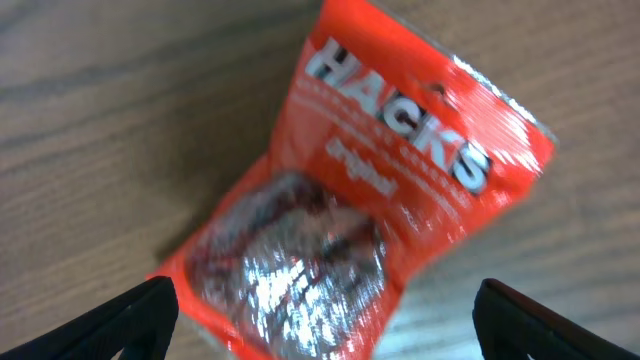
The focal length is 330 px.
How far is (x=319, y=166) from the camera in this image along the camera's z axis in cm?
13.1

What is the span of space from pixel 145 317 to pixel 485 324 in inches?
3.54

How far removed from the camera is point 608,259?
5.91 inches

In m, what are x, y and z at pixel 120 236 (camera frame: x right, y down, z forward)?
(-0.109, 0.030, 0.173)

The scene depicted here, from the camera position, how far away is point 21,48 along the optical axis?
174 mm

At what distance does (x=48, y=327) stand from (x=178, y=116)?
5.50 inches

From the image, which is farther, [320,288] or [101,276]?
[101,276]

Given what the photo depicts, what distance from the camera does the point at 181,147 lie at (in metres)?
0.17

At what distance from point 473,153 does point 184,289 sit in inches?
5.14

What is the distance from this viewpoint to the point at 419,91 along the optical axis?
0.12 meters

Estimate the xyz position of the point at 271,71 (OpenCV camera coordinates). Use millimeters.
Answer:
(-26, -54, 162)

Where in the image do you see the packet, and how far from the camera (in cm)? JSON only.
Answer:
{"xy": [361, 190], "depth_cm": 12.8}

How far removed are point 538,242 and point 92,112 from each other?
0.773 ft

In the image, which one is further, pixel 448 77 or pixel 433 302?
pixel 433 302

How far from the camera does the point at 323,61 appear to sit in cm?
12.6

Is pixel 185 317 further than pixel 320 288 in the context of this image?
Yes

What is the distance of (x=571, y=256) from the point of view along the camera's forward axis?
0.15 metres

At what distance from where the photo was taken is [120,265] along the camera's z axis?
17.4cm
